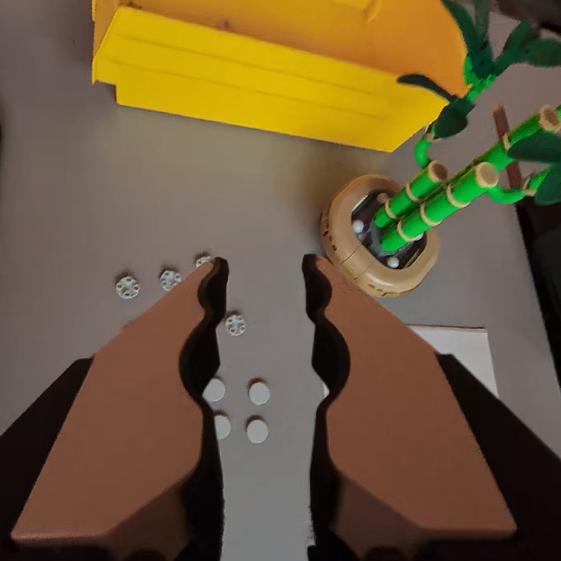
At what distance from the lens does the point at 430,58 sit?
443mm

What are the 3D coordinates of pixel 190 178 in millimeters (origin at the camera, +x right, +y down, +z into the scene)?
(-74, -81, 387)

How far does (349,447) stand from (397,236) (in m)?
0.29

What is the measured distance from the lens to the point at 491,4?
2036mm

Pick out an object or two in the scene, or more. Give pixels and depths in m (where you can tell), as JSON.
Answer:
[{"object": "tan round pot", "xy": [379, 236], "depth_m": 0.368}, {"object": "lego bamboo plant", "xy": [499, 164]}]

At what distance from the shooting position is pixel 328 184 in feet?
1.44

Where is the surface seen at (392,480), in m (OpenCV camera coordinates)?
(0.017, 0.031, 0.069)

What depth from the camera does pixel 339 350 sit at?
0.10 metres

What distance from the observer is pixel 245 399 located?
0.34 metres

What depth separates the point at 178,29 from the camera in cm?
31.1

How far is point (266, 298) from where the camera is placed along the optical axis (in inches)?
14.69

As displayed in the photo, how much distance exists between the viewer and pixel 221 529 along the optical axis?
297 mm

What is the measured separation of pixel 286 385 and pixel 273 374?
0.01 m
